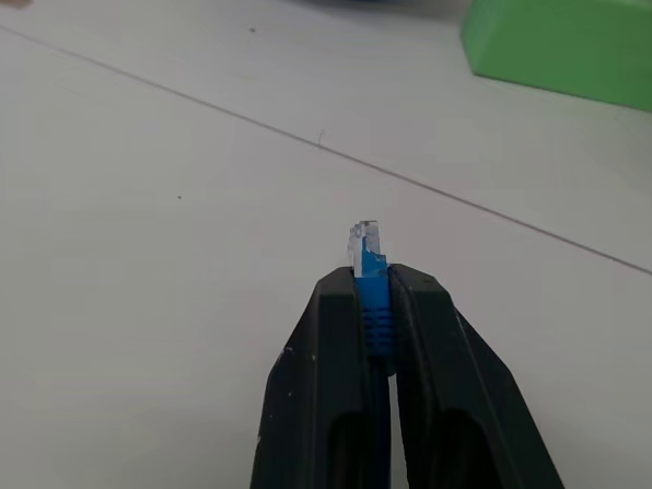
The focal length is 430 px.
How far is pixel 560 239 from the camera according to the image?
18.3cm

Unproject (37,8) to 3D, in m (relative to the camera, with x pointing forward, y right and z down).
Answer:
(0.236, -0.160, -0.131)

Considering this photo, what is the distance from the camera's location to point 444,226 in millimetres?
174

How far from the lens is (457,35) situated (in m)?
0.307

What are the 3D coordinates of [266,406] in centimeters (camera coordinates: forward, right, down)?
(6.3, -0.9, 2.3)

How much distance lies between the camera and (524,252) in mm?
174

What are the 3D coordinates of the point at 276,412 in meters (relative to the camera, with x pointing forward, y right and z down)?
(0.061, -0.007, 0.024)

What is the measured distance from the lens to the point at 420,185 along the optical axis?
18.8cm

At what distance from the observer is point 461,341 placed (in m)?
0.068

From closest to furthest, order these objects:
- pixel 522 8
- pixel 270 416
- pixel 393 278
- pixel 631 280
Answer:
pixel 270 416
pixel 393 278
pixel 631 280
pixel 522 8

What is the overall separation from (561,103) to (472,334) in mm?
265

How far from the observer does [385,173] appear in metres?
0.188

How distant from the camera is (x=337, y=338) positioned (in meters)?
0.067

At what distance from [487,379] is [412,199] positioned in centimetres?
12.4

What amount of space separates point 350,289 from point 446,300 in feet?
0.056

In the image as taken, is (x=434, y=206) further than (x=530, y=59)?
No

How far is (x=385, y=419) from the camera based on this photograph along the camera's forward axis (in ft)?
0.255

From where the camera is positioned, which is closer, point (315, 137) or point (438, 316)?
point (438, 316)

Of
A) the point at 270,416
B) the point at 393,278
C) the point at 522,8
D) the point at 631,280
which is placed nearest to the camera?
the point at 270,416

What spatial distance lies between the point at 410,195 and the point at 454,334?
4.71 inches

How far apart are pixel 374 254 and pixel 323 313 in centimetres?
2.5

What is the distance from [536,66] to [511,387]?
0.262 meters
